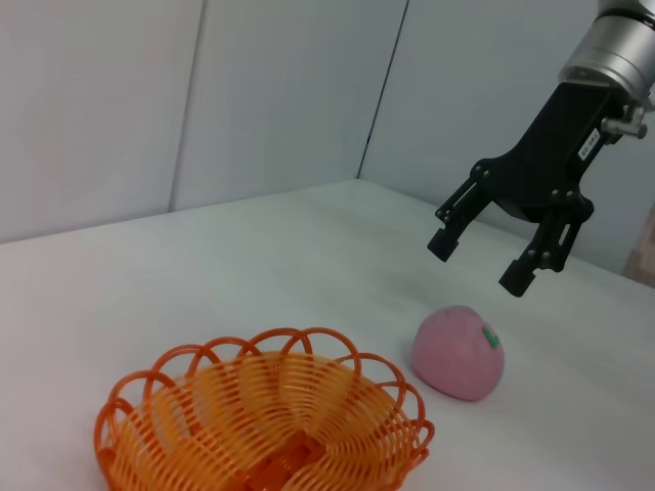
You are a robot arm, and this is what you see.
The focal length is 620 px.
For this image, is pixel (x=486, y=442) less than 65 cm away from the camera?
Yes

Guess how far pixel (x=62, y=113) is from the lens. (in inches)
18.4 in

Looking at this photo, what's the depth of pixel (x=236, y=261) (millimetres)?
545 mm

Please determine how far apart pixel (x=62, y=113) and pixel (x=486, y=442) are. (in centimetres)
37.6 cm

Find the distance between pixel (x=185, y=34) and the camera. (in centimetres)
53.9 cm

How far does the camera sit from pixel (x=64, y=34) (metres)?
0.444 m

